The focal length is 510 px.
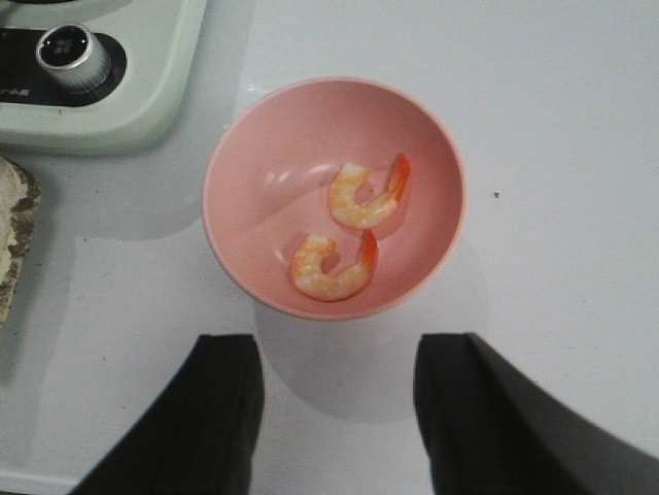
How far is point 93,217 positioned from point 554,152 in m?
0.30

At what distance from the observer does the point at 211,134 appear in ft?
1.13

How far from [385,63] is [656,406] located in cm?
26.3

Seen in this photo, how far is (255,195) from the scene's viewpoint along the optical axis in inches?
11.60

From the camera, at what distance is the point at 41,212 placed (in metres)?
0.33

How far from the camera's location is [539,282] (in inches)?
11.67

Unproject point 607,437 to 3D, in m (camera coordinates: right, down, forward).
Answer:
(0.041, 0.029, 0.074)

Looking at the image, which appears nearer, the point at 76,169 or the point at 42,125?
the point at 42,125

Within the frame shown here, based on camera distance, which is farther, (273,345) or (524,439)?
(273,345)

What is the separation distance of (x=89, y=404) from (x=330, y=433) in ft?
0.45

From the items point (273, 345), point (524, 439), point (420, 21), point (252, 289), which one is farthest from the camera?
point (420, 21)

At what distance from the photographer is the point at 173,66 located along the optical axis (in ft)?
0.96

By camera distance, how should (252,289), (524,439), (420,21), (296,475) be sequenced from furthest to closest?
(420,21), (296,475), (252,289), (524,439)

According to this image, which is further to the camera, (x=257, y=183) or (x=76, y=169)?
(x=76, y=169)

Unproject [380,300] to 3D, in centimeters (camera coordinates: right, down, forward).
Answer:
(2.6, 3.1, 24.4)

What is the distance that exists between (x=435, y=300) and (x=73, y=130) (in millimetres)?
225

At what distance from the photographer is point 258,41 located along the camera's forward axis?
368 millimetres

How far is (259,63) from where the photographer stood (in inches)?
14.23

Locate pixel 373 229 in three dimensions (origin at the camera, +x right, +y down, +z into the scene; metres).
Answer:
(0.028, -0.004, 0.299)

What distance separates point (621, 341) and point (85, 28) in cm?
34.0

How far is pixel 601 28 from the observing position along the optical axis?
35.5cm

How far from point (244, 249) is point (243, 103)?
125 millimetres

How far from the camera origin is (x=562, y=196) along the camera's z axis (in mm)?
313
